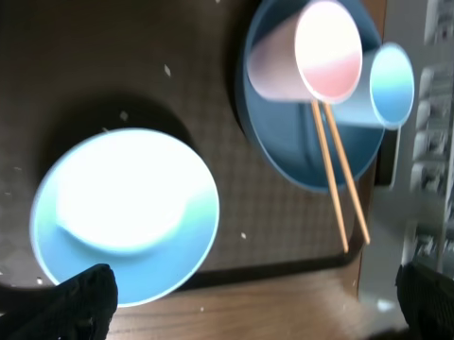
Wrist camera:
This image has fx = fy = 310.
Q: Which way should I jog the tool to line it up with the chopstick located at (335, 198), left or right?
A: right
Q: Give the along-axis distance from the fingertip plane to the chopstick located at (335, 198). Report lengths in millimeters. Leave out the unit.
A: 184
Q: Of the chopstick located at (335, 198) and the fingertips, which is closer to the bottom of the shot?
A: the fingertips
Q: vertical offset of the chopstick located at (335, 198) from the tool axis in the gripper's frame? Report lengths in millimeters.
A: down 83
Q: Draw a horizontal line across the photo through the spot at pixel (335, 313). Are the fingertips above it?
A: yes
